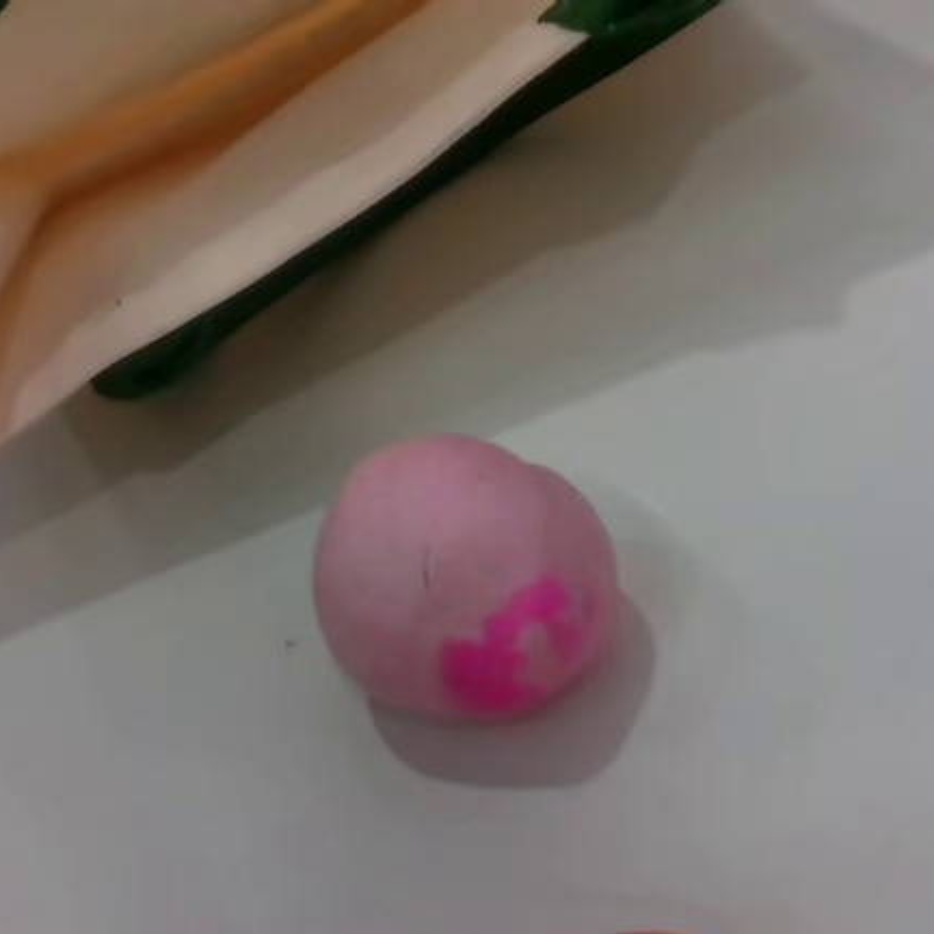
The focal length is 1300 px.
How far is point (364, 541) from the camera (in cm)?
27.1
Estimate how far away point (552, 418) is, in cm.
35.1
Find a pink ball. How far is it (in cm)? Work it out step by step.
Position in the image: (468, 576)
Edge pixels: (314, 578), (617, 578)
Span in the image = 617 - 314 = 303 px
Actual span ~ 6.4 cm
Depth = focal length * actual span / span in the image = 1300 * 6.4 / 303 = 27.5 cm
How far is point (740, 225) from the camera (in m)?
0.380
